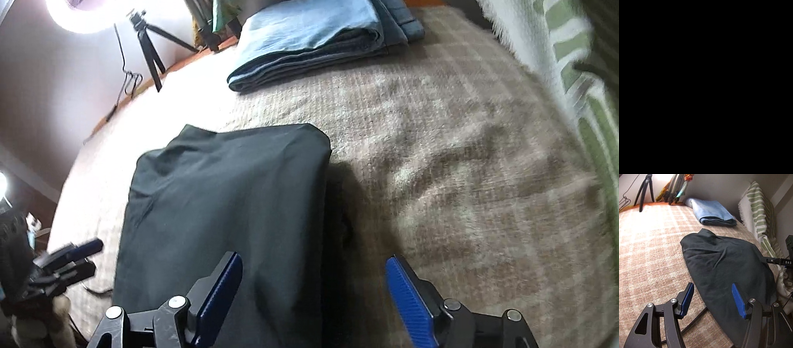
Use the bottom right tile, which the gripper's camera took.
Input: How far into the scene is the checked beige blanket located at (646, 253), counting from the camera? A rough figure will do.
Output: 15 cm
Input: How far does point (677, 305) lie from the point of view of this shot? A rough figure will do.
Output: 7 cm
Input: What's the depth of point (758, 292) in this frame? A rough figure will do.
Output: 17 cm
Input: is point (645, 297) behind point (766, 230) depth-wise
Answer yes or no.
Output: no
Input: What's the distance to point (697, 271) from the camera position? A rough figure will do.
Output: 16 cm
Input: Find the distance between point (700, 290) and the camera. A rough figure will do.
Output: 14 cm
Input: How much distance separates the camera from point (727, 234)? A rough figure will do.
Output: 30 cm
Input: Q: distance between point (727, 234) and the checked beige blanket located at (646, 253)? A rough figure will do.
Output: 27 cm
